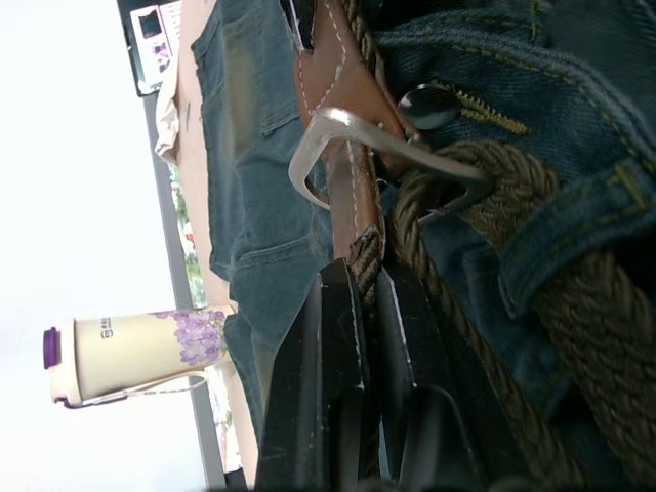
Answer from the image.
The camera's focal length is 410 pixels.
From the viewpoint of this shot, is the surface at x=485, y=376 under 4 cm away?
Nope.
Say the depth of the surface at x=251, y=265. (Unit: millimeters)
322
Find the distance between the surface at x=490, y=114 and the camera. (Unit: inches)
4.2
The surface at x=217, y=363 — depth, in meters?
0.441
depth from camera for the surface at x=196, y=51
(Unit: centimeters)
47.8
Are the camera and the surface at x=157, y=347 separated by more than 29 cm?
Yep.
